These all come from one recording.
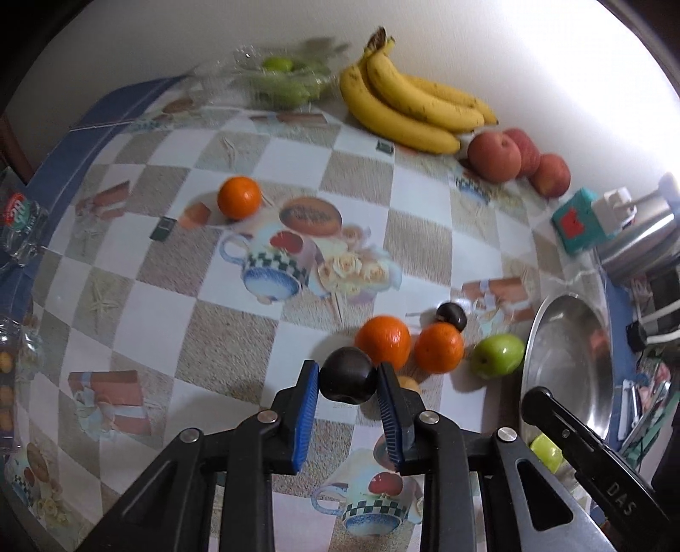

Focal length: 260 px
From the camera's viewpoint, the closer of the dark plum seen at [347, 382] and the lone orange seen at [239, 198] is the dark plum.
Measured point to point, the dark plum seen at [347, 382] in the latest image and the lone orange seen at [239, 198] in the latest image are 15 centimetres apart.
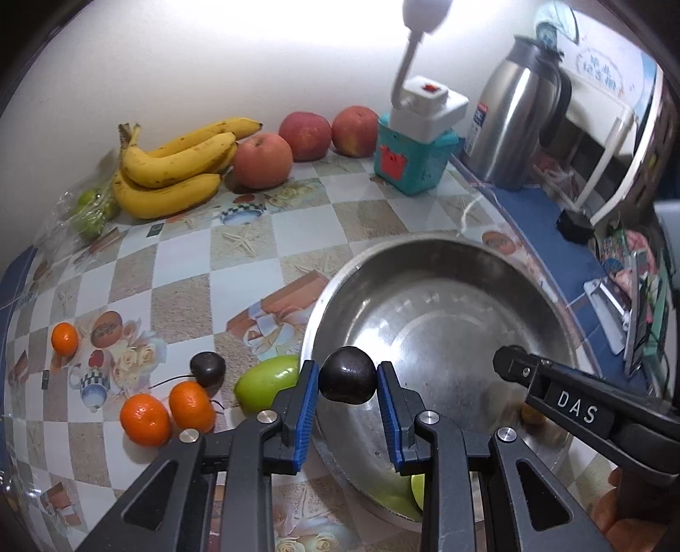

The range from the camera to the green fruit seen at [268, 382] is 14 centimetres.
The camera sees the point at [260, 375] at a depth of 15 centimetres.
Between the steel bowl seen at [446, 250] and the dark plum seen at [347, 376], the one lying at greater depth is the steel bowl.
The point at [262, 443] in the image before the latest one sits 7 centimetres from the camera.
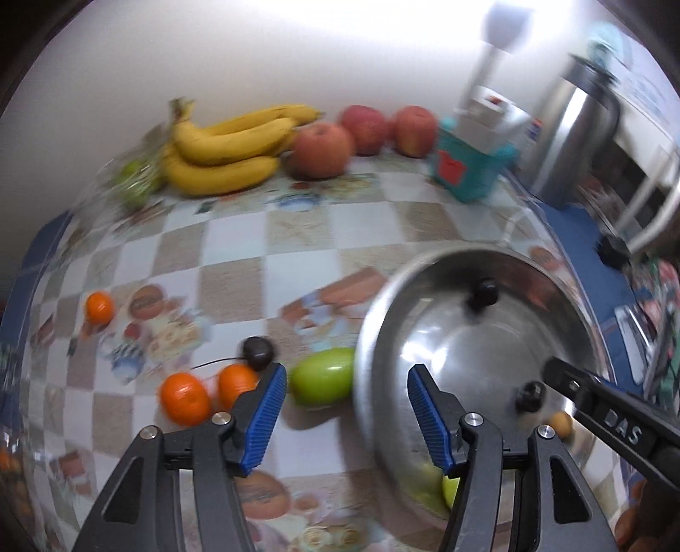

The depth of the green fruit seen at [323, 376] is 15 centimetres.
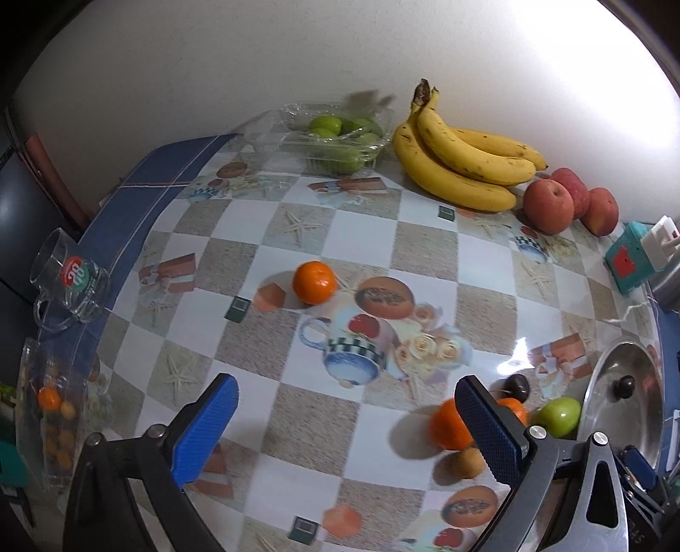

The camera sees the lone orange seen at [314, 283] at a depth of 21 centimetres.
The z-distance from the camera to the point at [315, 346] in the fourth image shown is 21 centimetres.
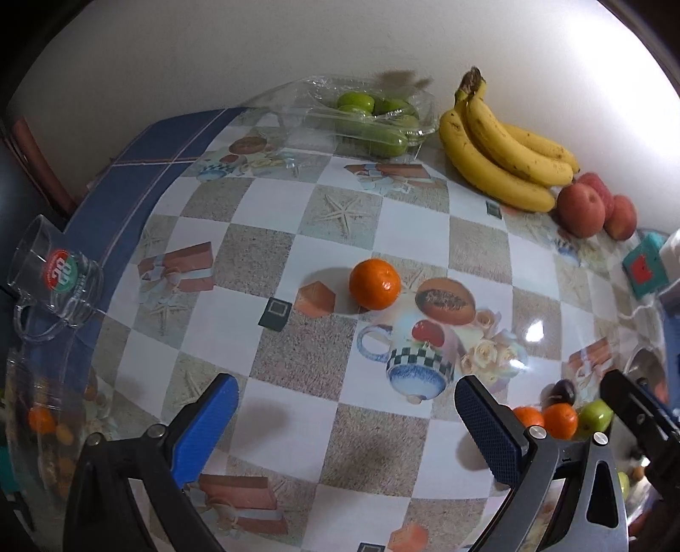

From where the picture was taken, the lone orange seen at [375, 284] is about 17 centimetres away.
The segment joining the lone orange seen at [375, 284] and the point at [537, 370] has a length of 16 centimetres.
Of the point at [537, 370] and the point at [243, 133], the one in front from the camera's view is the point at [537, 370].
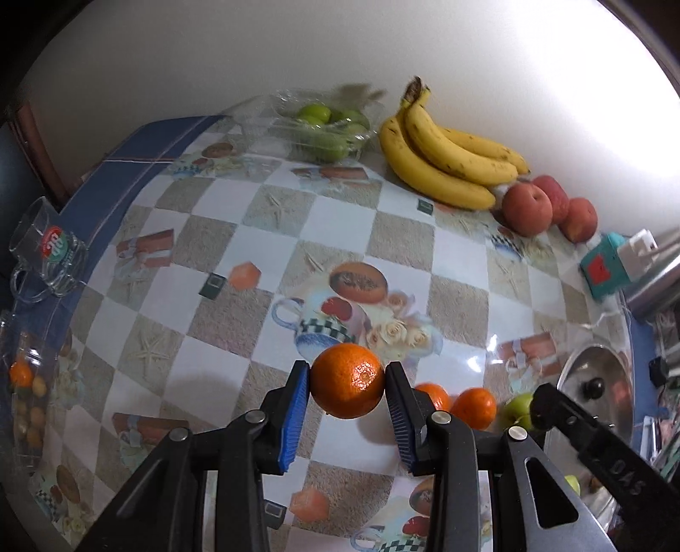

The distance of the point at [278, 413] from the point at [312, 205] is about 23 centimetres.
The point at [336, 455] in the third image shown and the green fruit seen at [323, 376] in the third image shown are 6 centimetres apart.
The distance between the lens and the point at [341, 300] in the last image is 22 centimetres.
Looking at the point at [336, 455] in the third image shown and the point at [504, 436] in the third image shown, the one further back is the point at [336, 455] in the third image shown.
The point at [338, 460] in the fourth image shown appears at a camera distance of 17 centimetres.
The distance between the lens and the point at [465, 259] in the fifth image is 21 centimetres.
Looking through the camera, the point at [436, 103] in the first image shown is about 22 centimetres away.
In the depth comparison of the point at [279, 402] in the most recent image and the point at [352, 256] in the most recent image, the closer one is the point at [279, 402] in the most recent image.
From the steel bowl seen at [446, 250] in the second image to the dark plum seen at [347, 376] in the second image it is 16 centimetres.
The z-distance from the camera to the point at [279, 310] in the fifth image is 19 centimetres.
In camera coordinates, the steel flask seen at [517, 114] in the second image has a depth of 25 centimetres.
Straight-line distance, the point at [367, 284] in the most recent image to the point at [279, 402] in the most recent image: 16 centimetres.
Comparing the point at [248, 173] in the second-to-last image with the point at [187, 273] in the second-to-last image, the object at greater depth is the point at [248, 173] in the second-to-last image.
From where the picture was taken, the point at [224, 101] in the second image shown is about 27 centimetres away.
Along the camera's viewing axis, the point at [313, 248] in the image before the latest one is 21 centimetres out.
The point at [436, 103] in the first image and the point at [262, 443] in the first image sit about 33 centimetres from each other.
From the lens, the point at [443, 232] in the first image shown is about 23 centimetres away.
